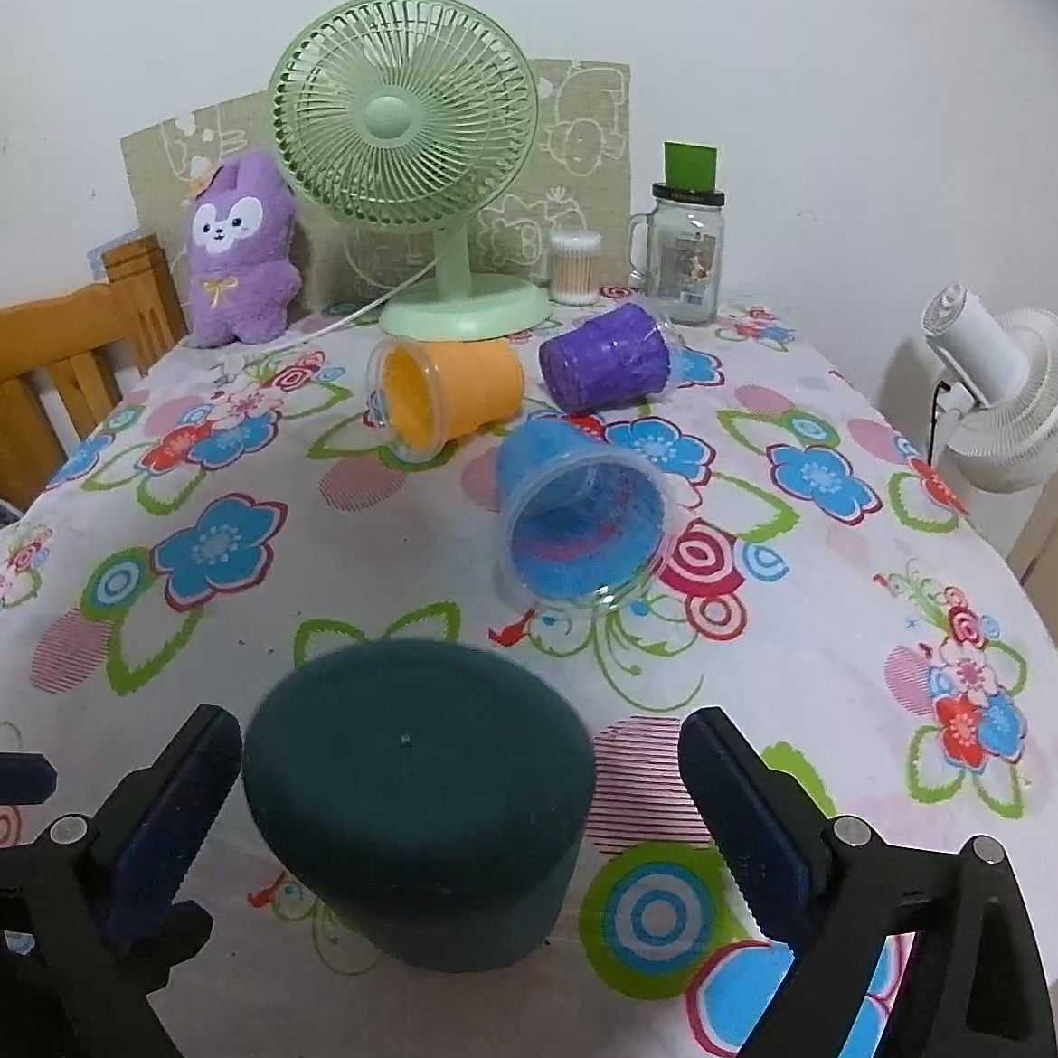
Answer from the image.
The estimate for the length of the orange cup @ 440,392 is nine centimetres.
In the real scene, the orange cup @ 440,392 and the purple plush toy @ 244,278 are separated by thirty-six centimetres, point to point.
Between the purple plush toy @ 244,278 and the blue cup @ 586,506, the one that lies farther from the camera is the purple plush toy.
